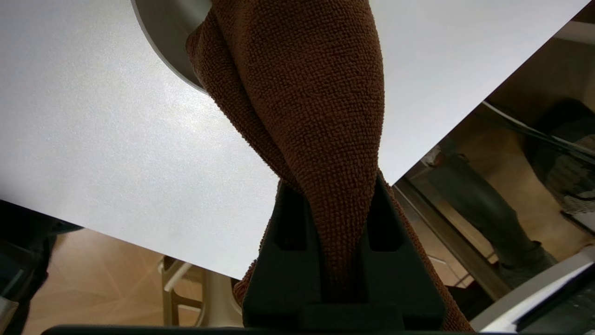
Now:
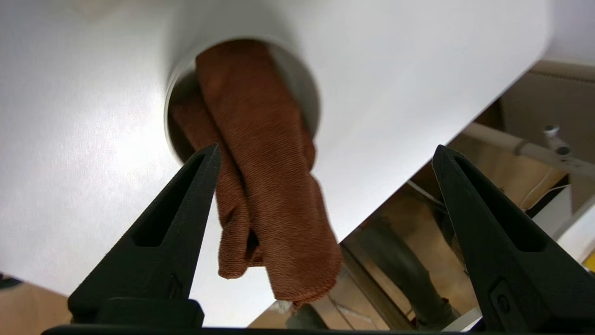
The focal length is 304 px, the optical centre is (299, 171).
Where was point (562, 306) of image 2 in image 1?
on the gripper
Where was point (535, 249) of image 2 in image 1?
on the gripper
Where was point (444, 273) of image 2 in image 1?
[533, 215]
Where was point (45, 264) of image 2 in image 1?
[78, 203]
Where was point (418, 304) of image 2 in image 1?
[501, 247]
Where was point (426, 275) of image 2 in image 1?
[512, 215]
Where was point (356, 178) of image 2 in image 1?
[424, 90]
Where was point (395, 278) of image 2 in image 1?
[474, 219]
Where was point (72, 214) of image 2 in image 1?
[89, 149]
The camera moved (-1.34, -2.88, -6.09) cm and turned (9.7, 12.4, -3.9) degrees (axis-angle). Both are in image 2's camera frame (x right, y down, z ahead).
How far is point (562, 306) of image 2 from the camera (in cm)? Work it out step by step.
Same point in image 1: it moves with the camera, so can't triangulate
Depth by eye ≈ 6.7 cm
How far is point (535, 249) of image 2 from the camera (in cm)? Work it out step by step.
Same point in image 1: it moves with the camera, so can't triangulate
Depth by eye ≈ 8.5 cm
